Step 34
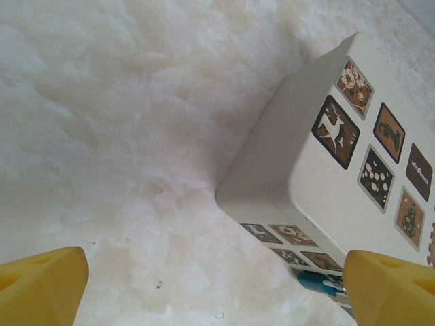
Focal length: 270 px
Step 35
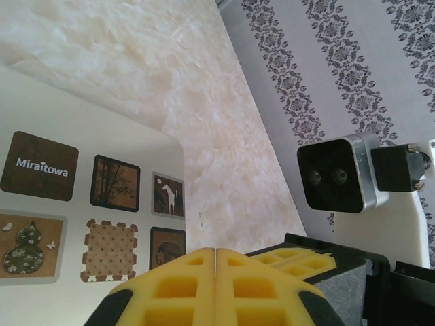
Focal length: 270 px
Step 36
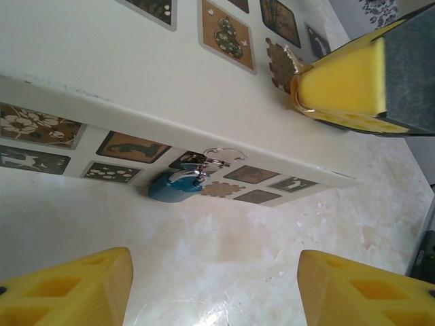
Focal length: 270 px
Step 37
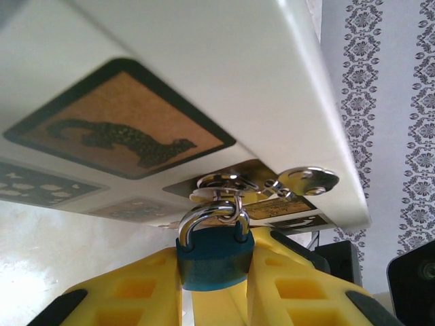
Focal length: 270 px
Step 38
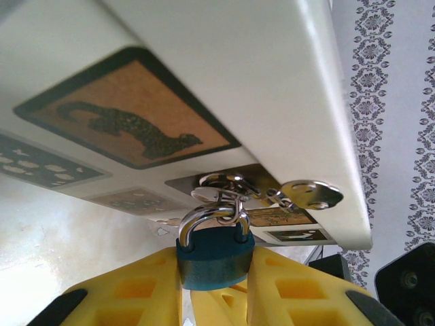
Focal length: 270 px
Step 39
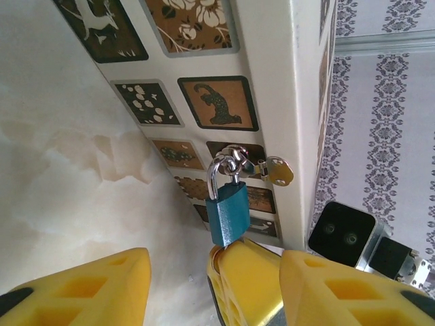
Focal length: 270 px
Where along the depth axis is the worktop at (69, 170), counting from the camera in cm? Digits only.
10.7
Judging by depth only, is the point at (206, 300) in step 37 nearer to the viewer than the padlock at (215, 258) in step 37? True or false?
False.
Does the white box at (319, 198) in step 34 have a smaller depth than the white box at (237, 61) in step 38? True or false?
False.
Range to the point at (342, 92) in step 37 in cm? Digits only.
61.0
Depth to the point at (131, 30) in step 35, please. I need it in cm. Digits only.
39.8
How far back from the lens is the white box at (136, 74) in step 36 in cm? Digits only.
9.6
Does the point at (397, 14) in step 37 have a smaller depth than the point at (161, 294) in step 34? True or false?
False.
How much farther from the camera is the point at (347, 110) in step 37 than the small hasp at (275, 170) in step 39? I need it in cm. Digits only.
49.0
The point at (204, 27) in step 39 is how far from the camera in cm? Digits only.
7.8
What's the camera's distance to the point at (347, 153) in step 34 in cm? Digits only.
18.1
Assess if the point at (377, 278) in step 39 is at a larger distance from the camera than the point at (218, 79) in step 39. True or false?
False.
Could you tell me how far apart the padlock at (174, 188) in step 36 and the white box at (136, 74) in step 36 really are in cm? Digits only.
6.9
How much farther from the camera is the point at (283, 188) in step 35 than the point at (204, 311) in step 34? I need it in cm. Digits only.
41.5
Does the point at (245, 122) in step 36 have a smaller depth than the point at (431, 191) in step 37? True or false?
True.
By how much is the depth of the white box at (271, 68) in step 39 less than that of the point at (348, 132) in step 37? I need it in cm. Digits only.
53.3
